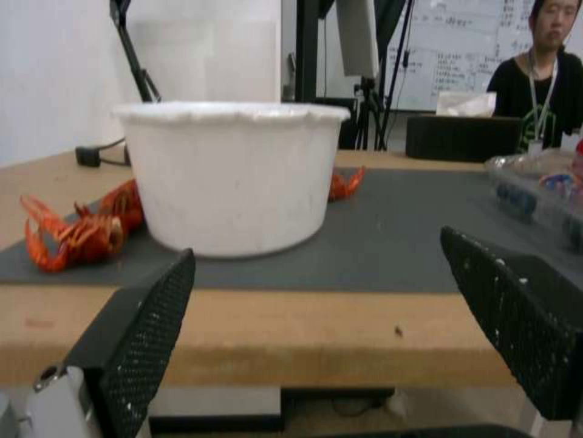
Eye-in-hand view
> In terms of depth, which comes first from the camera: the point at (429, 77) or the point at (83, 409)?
the point at (83, 409)
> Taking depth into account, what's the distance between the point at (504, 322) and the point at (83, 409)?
10.7 cm
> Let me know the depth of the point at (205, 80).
75.2 cm
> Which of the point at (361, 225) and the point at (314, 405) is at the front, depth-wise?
the point at (361, 225)
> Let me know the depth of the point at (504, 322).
8.4 cm
